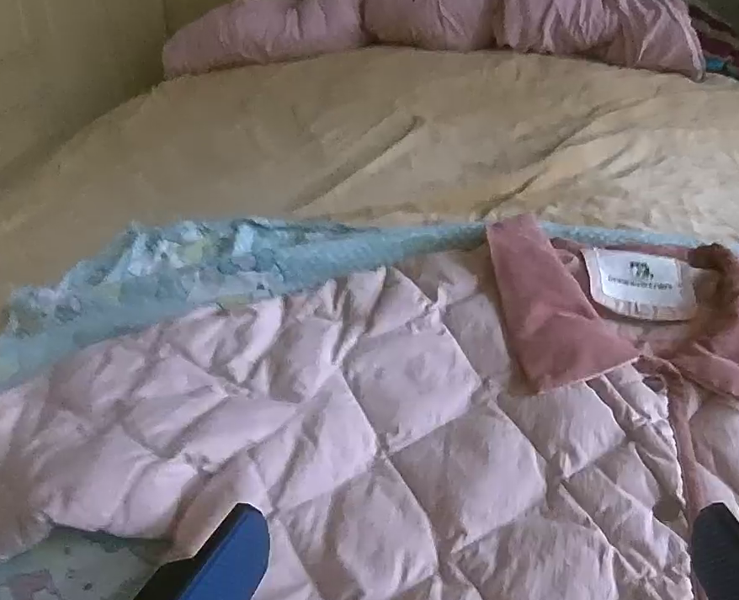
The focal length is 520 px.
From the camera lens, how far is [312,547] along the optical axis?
0.789 ft

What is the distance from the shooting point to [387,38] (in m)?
1.167

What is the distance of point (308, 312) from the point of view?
0.369 m

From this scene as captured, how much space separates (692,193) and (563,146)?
17.6 centimetres

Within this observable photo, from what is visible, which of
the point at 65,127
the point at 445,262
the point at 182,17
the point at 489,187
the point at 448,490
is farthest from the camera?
the point at 182,17

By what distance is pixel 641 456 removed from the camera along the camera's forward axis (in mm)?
251

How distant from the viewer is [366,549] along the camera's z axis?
23.6 centimetres

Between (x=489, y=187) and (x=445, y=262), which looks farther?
(x=489, y=187)

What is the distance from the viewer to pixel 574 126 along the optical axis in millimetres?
690

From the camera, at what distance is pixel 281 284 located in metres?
0.420

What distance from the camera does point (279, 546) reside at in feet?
0.787

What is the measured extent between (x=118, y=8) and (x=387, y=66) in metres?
1.771

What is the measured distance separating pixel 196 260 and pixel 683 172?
58.0cm

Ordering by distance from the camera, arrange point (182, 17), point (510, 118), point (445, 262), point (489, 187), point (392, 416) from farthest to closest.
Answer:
point (182, 17), point (510, 118), point (489, 187), point (445, 262), point (392, 416)

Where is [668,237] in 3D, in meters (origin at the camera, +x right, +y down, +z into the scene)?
(0.265, -0.064, 0.410)

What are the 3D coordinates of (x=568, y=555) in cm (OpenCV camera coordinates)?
(9.3, 12.4, 21.5)

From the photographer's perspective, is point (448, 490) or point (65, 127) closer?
point (448, 490)

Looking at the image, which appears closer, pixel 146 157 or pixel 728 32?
pixel 146 157

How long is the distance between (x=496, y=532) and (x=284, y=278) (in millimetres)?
266

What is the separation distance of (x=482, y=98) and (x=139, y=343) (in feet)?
2.238

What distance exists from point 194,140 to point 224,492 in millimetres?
717

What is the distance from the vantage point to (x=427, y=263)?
386 millimetres

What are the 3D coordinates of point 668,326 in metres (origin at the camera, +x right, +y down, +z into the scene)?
(0.212, 0.015, 0.326)
